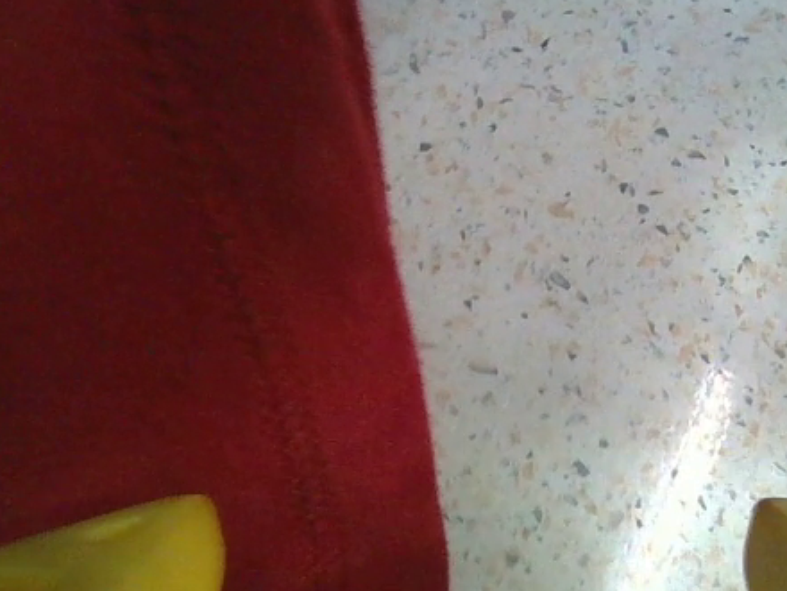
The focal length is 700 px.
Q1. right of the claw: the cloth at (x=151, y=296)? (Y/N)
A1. N

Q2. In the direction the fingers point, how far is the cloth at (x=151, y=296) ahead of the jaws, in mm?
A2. 48

